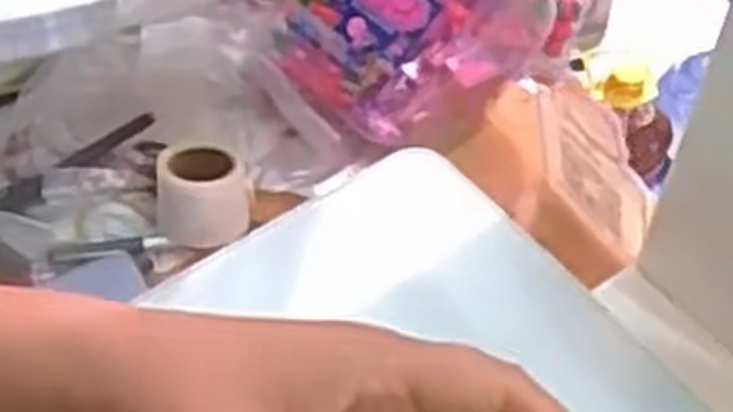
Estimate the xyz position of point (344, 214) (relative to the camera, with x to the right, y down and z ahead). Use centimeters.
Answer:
(-1.2, 0.4, 68.7)

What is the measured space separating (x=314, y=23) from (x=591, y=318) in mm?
262

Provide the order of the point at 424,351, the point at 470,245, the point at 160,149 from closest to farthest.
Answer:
the point at 424,351
the point at 470,245
the point at 160,149

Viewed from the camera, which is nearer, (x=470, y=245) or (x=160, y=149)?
(x=470, y=245)

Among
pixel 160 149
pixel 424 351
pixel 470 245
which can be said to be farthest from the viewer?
pixel 160 149

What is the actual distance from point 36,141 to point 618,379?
39.1 centimetres

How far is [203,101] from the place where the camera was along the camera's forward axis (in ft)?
2.662

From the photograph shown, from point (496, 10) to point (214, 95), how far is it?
0.192m

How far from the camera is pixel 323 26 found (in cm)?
79.3

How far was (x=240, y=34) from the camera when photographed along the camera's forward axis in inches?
32.66

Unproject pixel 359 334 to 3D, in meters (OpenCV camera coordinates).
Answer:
(-0.003, 0.039, 0.389)

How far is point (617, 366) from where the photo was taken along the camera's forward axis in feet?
2.111

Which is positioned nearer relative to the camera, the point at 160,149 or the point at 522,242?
the point at 522,242

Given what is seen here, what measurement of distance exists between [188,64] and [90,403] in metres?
0.439

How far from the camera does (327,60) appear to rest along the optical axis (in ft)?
2.620

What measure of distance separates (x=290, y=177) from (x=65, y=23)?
17.6cm

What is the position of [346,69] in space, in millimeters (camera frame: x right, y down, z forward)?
(-13, -86, 795)

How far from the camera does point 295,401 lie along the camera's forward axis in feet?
1.211

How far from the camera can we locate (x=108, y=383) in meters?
0.377

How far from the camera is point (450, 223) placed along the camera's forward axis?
2.252ft

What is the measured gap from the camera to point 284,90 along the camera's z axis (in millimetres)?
813
